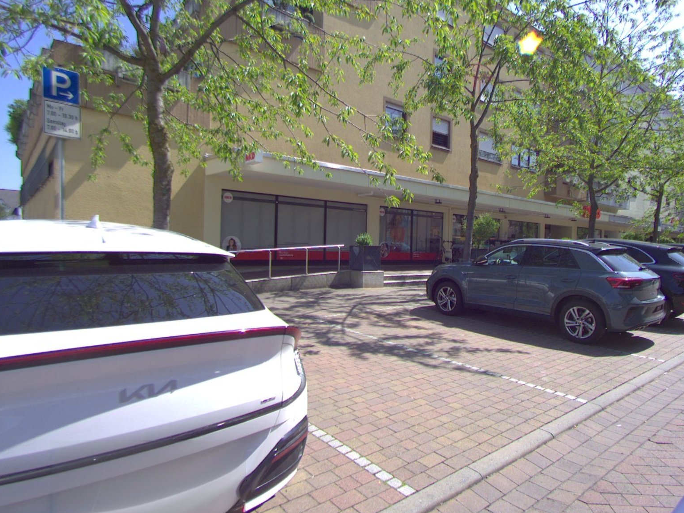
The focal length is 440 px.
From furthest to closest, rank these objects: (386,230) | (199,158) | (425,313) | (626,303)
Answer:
1. (386,230)
2. (199,158)
3. (425,313)
4. (626,303)

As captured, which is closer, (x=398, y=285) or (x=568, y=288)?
(x=568, y=288)

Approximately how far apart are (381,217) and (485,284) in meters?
10.5

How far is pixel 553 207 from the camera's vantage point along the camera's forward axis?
21057mm

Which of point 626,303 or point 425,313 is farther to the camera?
point 425,313

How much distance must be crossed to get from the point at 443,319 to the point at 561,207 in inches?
656

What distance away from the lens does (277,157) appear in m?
11.9

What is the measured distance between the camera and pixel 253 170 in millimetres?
11601

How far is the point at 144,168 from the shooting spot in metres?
12.0

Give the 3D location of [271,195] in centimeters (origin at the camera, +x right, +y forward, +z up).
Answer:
(-225, 1445, 191)

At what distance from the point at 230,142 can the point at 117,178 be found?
6033 millimetres

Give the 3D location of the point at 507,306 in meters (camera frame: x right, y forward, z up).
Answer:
(2.92, 7.61, -0.85)

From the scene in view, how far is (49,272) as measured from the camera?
1909 mm

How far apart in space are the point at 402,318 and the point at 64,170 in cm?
882

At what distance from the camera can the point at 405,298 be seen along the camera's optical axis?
10519 millimetres

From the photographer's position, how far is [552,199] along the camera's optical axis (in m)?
25.1

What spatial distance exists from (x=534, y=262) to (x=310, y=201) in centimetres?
934

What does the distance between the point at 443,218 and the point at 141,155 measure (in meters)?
12.5

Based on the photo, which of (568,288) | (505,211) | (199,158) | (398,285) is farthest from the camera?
(505,211)

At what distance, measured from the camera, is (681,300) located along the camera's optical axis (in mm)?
7875

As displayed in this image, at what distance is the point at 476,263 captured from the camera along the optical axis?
8.18 meters

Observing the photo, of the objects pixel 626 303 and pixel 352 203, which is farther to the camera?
pixel 352 203

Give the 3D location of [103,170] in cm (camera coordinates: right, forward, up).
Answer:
(-597, 1141, 207)
